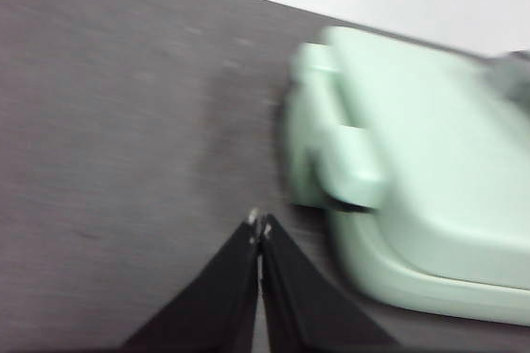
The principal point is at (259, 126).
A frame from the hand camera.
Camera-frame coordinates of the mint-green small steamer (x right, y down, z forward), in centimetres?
(8.7, 0.2, 26.6)
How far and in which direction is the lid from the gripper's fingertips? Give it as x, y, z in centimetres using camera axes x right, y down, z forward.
(10.3, 1.4, 9.4)
